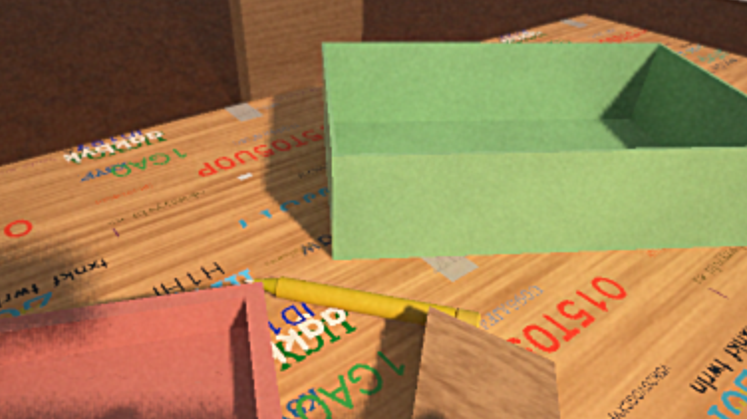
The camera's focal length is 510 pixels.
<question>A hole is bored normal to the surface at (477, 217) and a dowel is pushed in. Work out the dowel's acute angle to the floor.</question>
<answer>0 deg.</answer>
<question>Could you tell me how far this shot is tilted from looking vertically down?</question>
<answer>55 deg.</answer>
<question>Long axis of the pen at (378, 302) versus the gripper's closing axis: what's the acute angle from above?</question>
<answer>13 deg.</answer>
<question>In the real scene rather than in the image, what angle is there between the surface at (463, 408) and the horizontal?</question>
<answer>20 deg.</answer>
